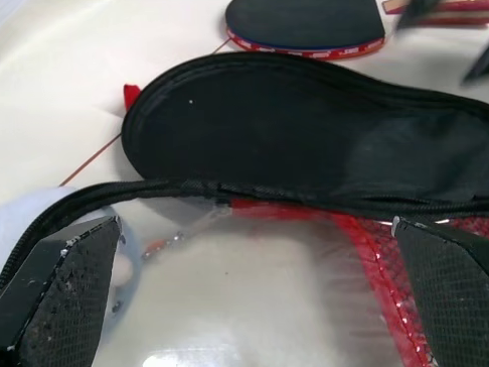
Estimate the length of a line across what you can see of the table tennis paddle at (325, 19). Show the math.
Physical size ≈ 14.5 cm
Edge pixels: (224, 19), (381, 19)
Size in pixels = 381 - 224 = 157 px
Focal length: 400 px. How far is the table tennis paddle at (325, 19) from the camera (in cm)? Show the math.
Depth = focal length × physical size / size in pixels = 400 × 14.5 / 157 = 36.9 cm
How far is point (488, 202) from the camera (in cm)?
21.3
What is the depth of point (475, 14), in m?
0.35
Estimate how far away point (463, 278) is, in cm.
7.2
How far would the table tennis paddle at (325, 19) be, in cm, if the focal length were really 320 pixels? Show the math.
Depth = focal length × physical size / size in pixels = 320 × 14.5 / 157 = 29.6 cm
